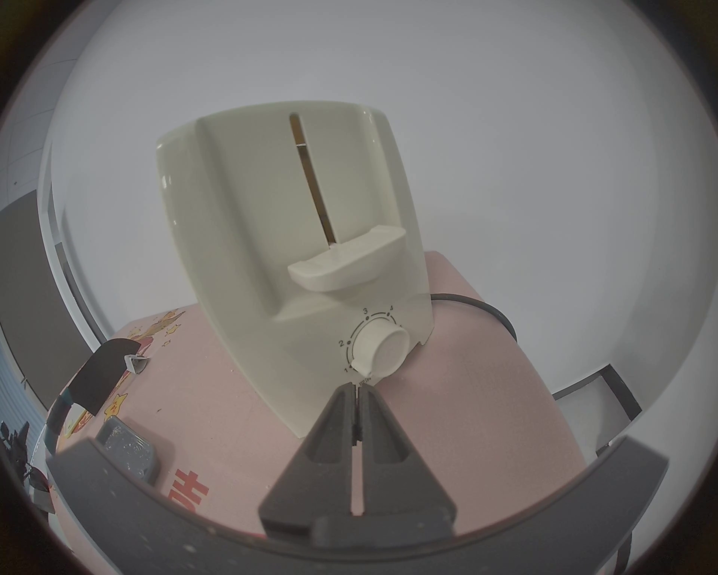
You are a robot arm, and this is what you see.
Q: does the point at x=289, y=164 sit further than 4 centimeters away from the lens
True or false?
A: true
Q: Would you say the lever sits under 9 centimeters away from the camera? True or false?
A: true
Q: How far off is the point at x=498, y=341 from whoever took this picture? Answer in a sentence.
A: The point at x=498, y=341 lies at roughly 12 centimeters from the camera.
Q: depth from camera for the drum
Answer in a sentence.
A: The camera can't see the drum from here.
